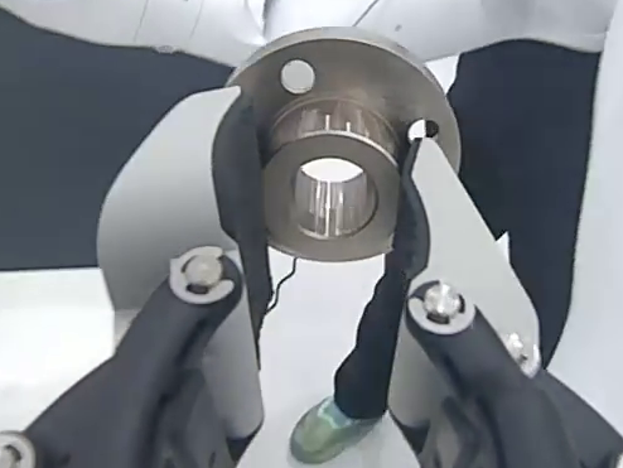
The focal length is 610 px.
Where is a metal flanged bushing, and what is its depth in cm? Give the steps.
Position in the image: (338, 99)
Opposite edges: (326, 29), (379, 254)
Size in the image = √((379 - 326)² + (254 - 29)²) = 231 px
True size ≈ 5.1 cm
Distance = focal length × true size / size in the image = 610 × 5.1 / 231 = 13.5 cm
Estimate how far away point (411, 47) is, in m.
0.523
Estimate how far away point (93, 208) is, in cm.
131.8
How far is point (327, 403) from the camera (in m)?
1.388
